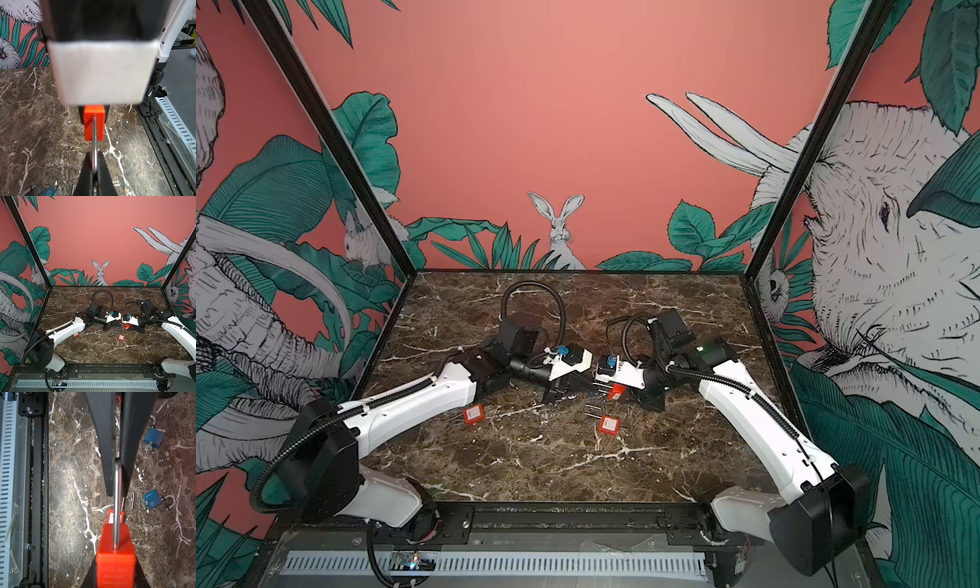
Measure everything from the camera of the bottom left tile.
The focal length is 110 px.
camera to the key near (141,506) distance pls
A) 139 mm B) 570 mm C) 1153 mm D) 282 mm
D)
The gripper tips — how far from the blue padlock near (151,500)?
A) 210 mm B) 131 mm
A)
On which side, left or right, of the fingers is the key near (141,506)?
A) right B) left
A)
